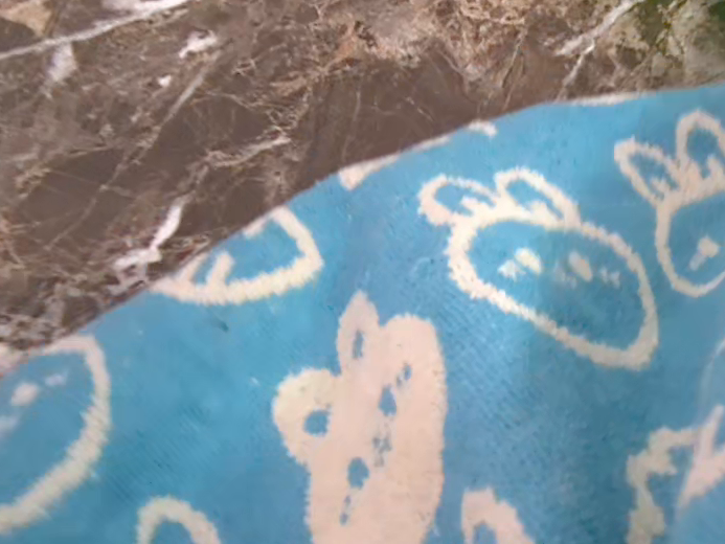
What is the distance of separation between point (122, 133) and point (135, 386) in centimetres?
9.9

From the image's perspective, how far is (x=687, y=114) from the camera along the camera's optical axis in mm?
187

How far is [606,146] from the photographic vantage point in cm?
17.9

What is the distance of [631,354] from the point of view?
141 mm

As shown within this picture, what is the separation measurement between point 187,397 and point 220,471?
0.017 m

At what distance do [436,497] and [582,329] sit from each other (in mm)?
45

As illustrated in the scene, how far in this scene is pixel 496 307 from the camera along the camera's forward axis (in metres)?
0.147

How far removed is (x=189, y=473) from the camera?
169 mm

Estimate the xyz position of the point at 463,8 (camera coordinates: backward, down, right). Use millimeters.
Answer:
(-249, -82, 37)

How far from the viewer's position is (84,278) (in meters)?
0.226

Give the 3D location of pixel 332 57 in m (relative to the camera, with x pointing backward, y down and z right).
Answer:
(-0.249, -0.064, -0.006)

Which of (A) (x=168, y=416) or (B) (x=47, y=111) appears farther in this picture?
(B) (x=47, y=111)

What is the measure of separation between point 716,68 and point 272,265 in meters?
0.155

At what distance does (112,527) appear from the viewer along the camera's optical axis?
0.538ft

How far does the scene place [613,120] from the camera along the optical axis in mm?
185

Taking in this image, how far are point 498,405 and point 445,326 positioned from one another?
2.2cm

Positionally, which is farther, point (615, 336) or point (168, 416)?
point (168, 416)

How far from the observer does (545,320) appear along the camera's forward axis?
0.144 m

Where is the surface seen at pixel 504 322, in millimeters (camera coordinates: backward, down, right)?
(-144, 10, 30)

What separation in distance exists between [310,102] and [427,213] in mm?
88

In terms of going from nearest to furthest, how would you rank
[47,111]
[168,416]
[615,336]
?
1. [615,336]
2. [168,416]
3. [47,111]

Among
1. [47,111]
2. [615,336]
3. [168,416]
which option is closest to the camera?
[615,336]
